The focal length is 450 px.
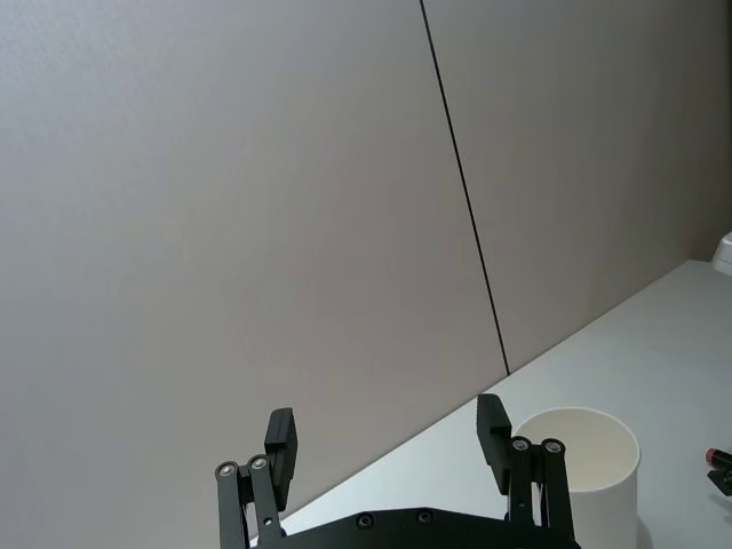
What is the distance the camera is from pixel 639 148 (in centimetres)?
67.1

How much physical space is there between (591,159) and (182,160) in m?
0.535

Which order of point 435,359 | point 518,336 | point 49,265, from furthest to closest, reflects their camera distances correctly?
point 518,336
point 435,359
point 49,265

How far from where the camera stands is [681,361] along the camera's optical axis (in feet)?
1.777

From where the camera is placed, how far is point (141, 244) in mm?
389

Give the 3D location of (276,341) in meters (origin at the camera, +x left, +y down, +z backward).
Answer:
(0.093, 0.074, -0.457)

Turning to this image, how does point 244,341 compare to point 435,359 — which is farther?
point 435,359

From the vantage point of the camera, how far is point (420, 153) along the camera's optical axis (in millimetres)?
506

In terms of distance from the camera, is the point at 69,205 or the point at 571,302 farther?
the point at 571,302

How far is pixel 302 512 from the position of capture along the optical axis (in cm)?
48.2

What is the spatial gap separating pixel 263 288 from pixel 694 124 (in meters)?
0.735

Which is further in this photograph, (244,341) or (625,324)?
(625,324)

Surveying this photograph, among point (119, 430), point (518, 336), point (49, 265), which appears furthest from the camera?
point (518, 336)

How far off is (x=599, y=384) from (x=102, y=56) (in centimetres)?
61.4

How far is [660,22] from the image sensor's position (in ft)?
2.136

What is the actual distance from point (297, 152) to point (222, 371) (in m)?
0.225

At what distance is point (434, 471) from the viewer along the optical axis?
0.486m

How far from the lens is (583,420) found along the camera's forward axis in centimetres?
35.2

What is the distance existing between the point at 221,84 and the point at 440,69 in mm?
244

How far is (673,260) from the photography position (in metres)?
0.748

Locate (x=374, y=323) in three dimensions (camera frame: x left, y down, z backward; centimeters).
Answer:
(-0.8, 6.1, -50.7)

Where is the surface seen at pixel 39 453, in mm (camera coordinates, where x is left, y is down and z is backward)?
(272, 154, -371)

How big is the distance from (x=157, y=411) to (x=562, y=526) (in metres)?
0.378
